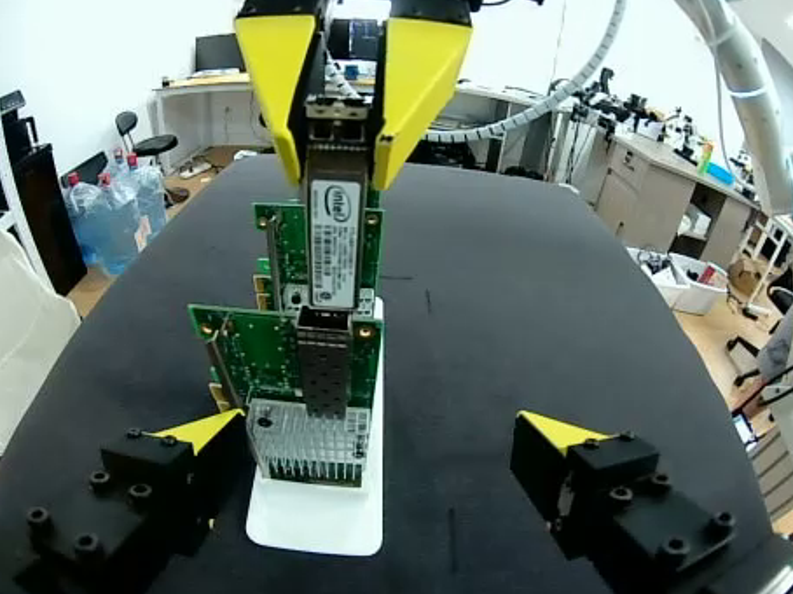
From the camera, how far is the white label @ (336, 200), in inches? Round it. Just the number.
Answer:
4
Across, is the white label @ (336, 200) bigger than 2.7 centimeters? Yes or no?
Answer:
No.
